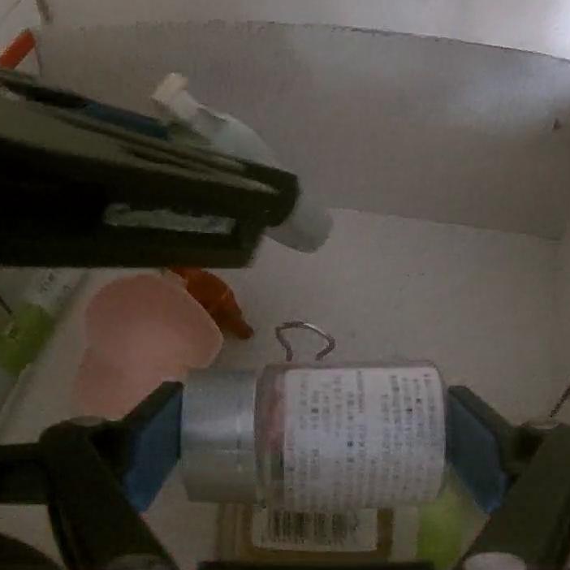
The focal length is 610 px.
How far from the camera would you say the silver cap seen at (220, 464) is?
120 mm
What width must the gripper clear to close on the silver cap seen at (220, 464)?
16 mm
